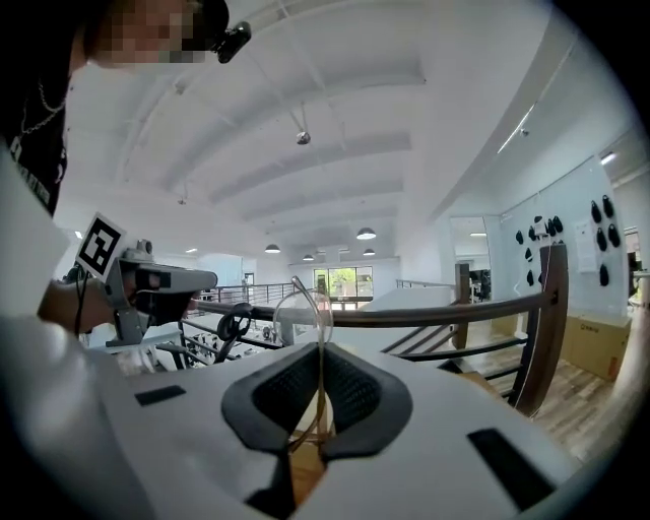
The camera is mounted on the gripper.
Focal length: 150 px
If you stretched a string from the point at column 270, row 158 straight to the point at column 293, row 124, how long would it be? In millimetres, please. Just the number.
1003
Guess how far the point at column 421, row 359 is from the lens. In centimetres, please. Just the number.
57
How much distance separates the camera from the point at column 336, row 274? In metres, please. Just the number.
7.15
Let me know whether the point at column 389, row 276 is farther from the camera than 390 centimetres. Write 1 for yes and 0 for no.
1
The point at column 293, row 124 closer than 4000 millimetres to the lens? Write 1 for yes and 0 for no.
1
